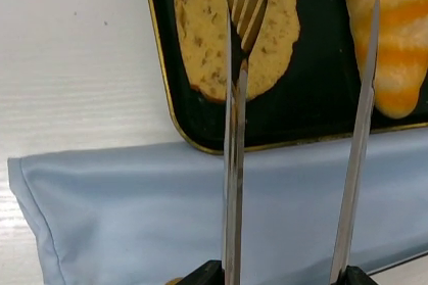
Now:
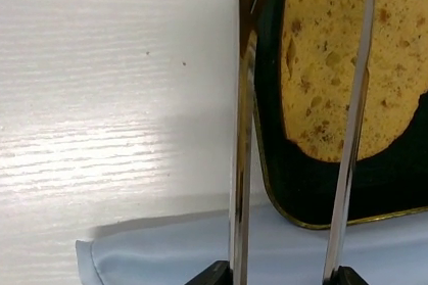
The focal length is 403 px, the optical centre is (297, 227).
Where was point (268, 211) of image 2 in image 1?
[177, 142]
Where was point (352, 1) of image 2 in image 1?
out of view
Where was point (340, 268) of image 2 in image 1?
on the gripper
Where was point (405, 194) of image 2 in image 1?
[294, 133]
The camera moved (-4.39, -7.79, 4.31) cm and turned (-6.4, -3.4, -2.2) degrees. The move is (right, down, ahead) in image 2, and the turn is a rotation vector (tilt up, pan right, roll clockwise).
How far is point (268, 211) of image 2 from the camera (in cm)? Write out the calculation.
In image 1: (177, 142)
Lens distortion: small
Corrected for the turn = (177, 142) rotated by (6.4, 3.4, 2.2) degrees = (204, 91)
Parallax in y = 91 − 211 = -120 px
Pixels from centre = 91 − 227 = -136 px
Depth = (focal length × move down − pixels from centre × move ahead) / parallax = (403 × (-7.79) − (-136) × 4.31) / (-120) = (-3139.37 − (-586.16)) / (-120) = -2553.21 / (-120) = 21.3 cm
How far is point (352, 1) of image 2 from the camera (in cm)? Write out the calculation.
In image 1: out of view, so can't triangulate
Depth by eye ≈ 17.9 cm
